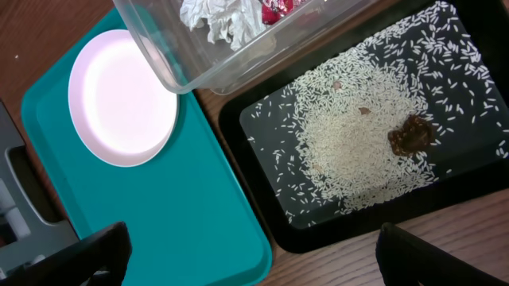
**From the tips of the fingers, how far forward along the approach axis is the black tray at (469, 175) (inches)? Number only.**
5.8

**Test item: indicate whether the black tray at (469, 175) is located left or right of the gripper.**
right

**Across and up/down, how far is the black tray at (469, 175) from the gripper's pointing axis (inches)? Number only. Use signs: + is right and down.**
(8.5, 2.6)

